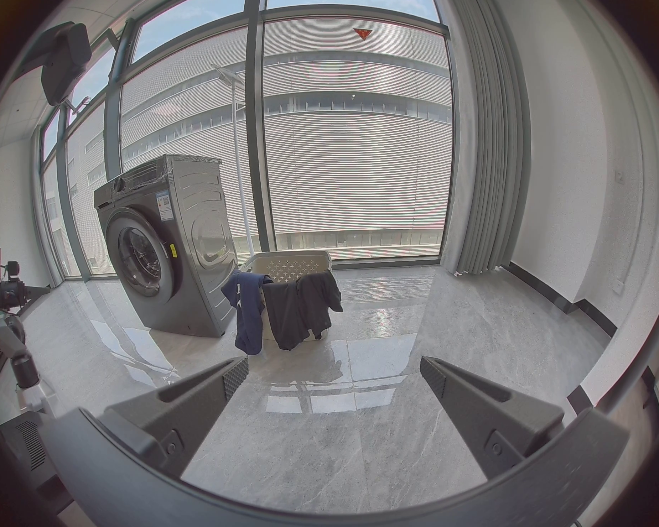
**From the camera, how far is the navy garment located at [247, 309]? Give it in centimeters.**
64.3 cm

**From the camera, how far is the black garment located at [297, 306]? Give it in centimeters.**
65.8 cm

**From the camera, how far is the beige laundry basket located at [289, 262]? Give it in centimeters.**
89.9 cm

